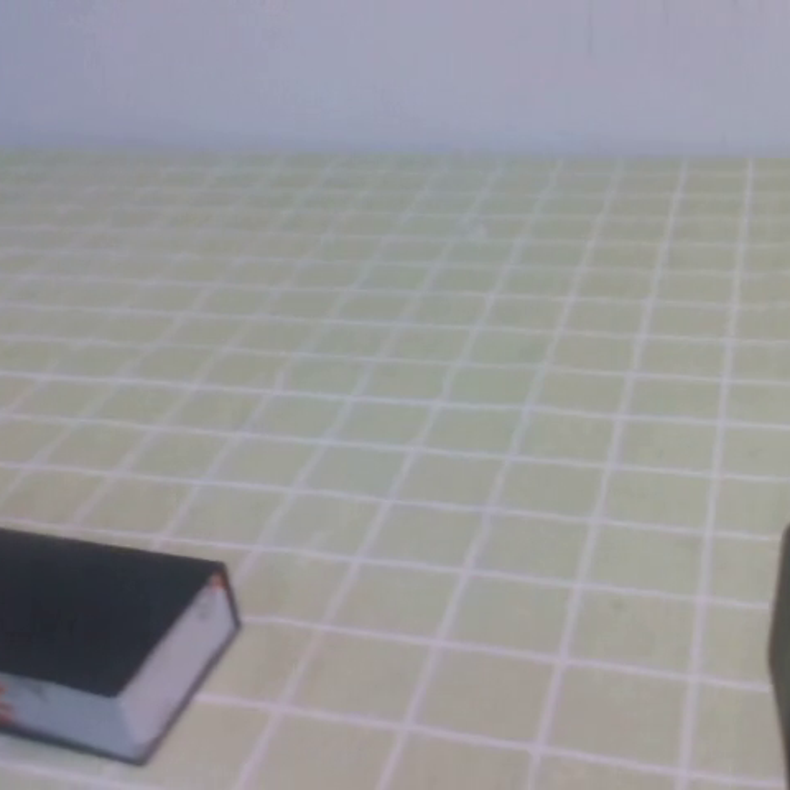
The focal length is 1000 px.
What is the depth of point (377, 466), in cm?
51.2
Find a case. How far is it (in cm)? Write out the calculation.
Position in the image: (66, 634)
Edges: (68, 746), (100, 545)
Size in pixels = √((100 − 68)² + (746 − 545)²) = 204 px
True size ≈ 7.8 cm
Depth = focal length × true size / size in pixels = 1000 × 7.8 / 204 = 38.2 cm
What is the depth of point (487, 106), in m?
0.782
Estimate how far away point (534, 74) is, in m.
0.756
